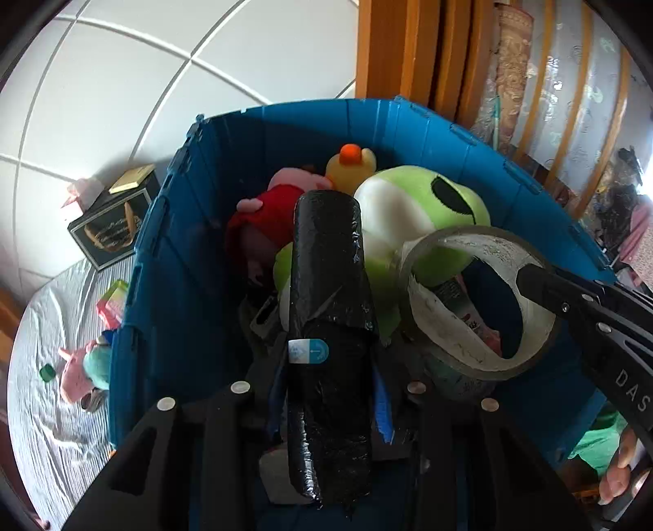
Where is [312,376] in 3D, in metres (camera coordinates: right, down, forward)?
(-0.005, 0.039, 0.091)

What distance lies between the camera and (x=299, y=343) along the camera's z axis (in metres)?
0.10

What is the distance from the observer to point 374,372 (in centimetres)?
9.2

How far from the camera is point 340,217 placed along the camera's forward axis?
0.13 metres

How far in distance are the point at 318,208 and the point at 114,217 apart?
2.035ft

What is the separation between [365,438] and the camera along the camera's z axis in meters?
0.09

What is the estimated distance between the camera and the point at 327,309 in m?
0.10

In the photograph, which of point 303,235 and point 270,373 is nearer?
point 270,373

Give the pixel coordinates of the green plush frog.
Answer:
(412, 213)

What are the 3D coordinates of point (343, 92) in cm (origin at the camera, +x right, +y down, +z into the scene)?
(5.3, -54.0, 59.5)

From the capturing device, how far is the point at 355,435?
0.08 meters

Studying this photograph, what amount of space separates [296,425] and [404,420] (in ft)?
0.15

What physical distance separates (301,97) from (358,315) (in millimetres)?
702

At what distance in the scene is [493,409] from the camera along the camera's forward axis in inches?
2.39

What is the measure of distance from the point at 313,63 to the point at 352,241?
0.67 metres

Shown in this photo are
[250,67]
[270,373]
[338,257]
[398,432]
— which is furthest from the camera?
[250,67]

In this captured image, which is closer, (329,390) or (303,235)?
(329,390)

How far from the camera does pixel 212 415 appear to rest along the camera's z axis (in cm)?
6.1
